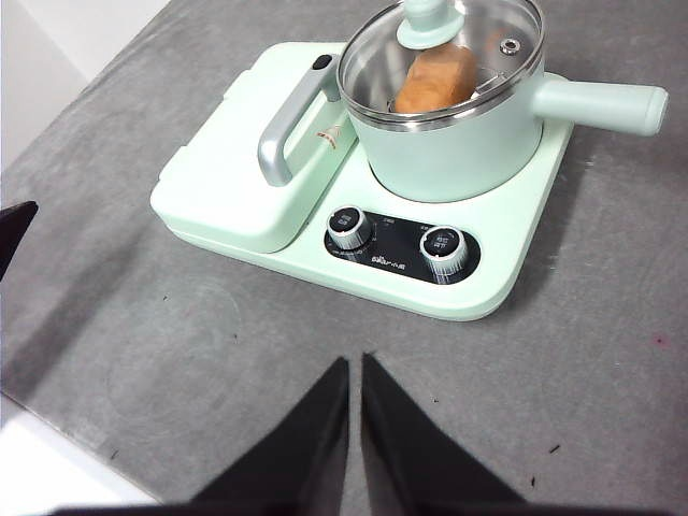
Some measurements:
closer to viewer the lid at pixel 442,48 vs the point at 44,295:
The lid at pixel 442,48.
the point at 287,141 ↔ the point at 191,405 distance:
25.0 centimeters.
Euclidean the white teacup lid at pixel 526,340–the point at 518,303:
No white teacup lid in this image.
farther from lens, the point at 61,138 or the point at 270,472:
The point at 61,138.
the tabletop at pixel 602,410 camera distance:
32.8 centimeters.
